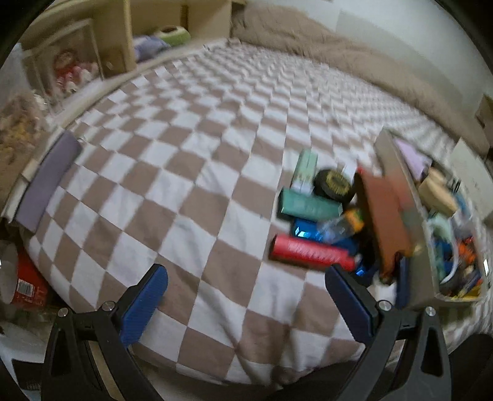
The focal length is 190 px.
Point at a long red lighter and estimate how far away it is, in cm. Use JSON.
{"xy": [317, 256], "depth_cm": 14.0}
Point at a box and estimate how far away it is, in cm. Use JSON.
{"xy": [387, 153], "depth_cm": 24.1}
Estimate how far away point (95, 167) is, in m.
0.170
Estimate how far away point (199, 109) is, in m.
0.254
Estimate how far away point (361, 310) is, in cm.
6.3
